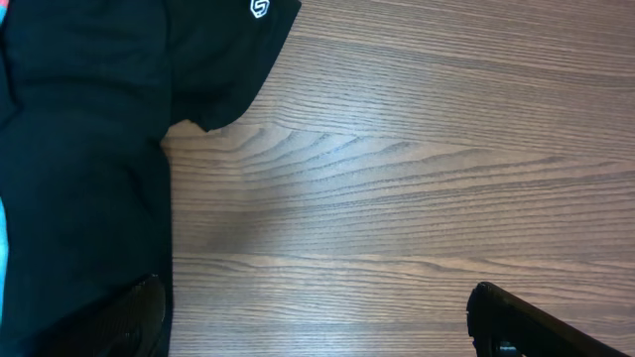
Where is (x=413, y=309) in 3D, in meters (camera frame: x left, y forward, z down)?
(-0.101, 0.346, 0.141)

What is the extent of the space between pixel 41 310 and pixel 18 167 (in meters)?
0.121

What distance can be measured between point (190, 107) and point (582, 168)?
1.409ft

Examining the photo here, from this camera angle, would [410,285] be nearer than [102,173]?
No

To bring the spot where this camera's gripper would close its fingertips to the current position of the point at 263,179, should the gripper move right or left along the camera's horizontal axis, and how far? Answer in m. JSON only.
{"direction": "left", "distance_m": 0.052}

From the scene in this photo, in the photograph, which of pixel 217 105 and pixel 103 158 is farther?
pixel 217 105

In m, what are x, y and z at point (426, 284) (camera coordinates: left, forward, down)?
(-0.115, 0.346, 0.113)

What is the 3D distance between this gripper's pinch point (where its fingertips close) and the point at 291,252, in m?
0.228

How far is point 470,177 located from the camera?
0.345 meters

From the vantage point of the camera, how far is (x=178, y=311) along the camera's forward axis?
305 millimetres

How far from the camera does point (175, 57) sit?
27.9 centimetres

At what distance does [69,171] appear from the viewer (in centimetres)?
25.0

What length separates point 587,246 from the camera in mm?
377

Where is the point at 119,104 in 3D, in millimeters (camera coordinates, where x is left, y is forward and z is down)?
(158, 253, -59)

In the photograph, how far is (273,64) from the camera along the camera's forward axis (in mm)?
303

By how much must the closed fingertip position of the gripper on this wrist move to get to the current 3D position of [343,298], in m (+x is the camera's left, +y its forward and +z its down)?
(-0.026, 0.236, 0.090)

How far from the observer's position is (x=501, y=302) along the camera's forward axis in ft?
0.261

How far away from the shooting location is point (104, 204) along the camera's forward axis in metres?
0.263

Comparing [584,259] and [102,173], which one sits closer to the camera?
[102,173]

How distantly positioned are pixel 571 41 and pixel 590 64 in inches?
1.42

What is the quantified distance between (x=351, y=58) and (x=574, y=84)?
0.259 m

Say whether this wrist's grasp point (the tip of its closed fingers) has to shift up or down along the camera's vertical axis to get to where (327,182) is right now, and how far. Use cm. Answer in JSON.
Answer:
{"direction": "up", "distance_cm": 3.0}

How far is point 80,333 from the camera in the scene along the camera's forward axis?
2.49 inches

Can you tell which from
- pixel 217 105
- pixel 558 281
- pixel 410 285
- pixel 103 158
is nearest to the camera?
pixel 103 158

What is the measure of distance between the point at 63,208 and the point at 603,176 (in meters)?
0.552

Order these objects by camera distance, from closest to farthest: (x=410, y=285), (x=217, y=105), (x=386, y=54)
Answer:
(x=217, y=105)
(x=386, y=54)
(x=410, y=285)

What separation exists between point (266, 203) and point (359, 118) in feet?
0.407
